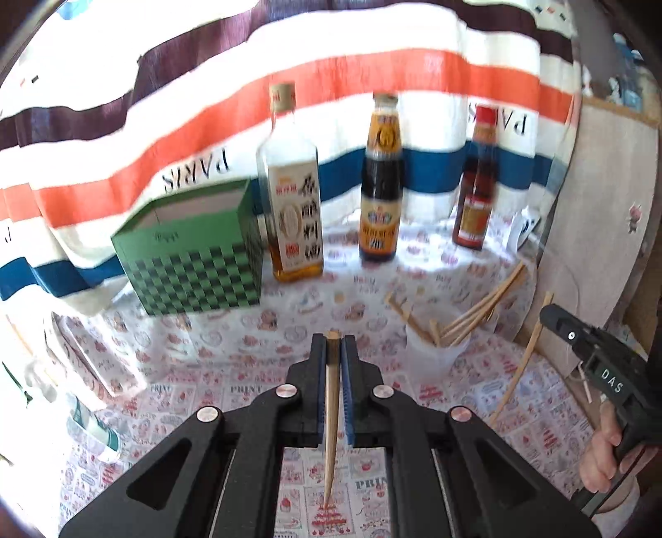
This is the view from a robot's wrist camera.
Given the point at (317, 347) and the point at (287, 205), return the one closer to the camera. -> point at (317, 347)
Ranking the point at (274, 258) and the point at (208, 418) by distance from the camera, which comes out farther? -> point at (274, 258)
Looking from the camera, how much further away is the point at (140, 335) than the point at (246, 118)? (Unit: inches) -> 2.4
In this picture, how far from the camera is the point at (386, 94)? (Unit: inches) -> 10.0
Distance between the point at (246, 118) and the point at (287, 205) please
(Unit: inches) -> 5.4
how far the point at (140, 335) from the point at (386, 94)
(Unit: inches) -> 20.1
